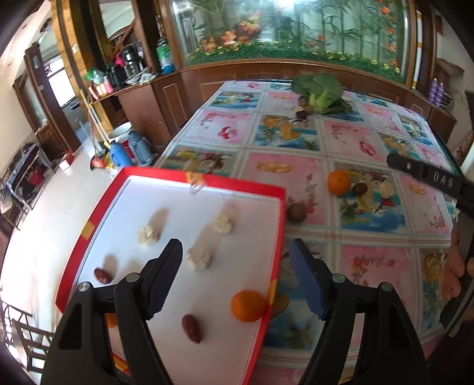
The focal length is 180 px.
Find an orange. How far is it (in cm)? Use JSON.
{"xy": [247, 304], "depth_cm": 13.3}
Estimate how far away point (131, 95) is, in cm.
109.5
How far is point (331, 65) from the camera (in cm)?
81.7
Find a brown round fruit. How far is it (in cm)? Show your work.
Pixel: (296, 210)
Edges: (286, 212), (306, 212)
Size in the image = 306 − 286 = 20 px
Actual size ≈ 2.2 cm
Distance from the camera = focal length × actual size / size in the image = 180 × 2.2 / 20 = 19.8 cm
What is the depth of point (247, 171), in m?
0.269
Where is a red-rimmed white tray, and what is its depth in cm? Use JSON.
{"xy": [157, 197], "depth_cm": 24.4}
